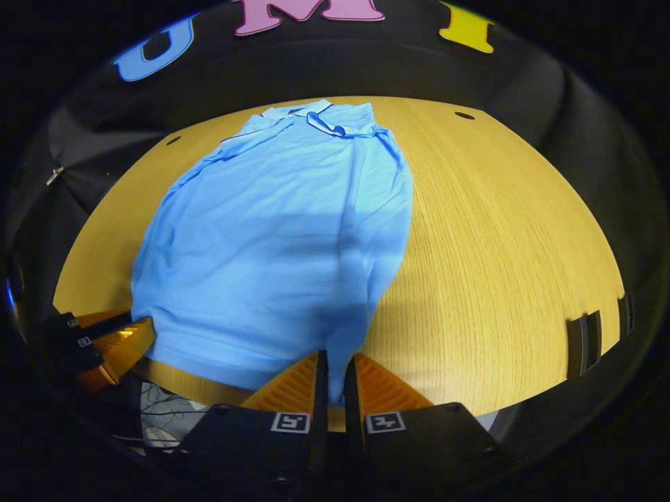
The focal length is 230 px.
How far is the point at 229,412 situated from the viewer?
59 mm

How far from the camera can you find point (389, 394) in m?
0.086

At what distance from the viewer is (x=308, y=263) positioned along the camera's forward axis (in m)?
0.182

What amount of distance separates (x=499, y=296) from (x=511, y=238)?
0.081m

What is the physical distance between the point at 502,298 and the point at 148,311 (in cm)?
32.8

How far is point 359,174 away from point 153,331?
28.9cm

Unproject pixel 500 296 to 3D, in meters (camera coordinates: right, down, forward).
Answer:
(0.142, 0.043, 0.150)

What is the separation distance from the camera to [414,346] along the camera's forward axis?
0.456ft

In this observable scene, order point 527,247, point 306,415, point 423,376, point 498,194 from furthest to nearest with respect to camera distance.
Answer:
1. point 498,194
2. point 527,247
3. point 423,376
4. point 306,415

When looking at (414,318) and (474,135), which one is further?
(474,135)

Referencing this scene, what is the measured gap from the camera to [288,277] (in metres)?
0.176

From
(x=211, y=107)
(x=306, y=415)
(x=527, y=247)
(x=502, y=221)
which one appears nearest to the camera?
(x=306, y=415)

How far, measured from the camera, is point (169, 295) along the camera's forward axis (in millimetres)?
169

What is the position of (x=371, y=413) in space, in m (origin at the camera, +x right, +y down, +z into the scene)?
(0.016, 0.079, 0.071)

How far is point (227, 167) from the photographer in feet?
0.955

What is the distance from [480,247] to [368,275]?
11.6cm

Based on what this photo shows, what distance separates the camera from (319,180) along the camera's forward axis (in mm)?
247

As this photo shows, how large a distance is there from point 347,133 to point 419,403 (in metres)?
0.370

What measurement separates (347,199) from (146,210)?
0.332 m

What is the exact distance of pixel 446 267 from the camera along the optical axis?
0.567 feet

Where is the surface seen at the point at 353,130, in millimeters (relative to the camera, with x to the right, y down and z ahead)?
(30, -221, 313)
